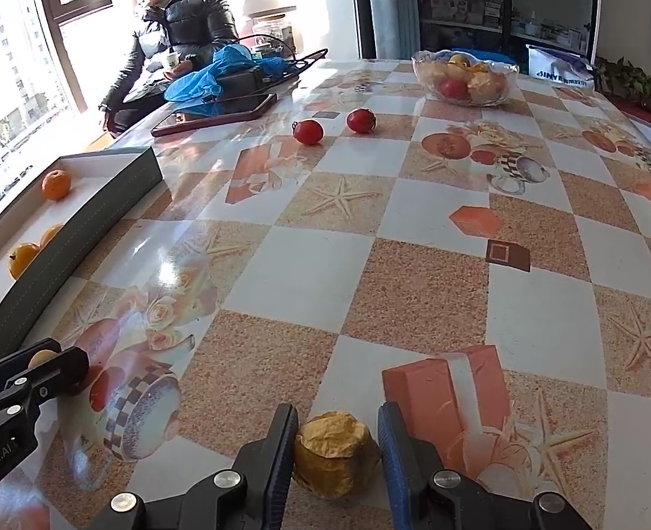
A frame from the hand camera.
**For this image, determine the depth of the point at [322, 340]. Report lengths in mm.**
147 mm or so.

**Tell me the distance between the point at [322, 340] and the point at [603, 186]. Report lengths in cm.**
Straight line: 26.1 cm.

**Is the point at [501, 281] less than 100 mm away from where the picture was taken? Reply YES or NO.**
NO

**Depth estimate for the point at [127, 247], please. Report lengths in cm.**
Roughly 22.5 cm from the viewpoint.

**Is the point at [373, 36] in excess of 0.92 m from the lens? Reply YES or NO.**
YES

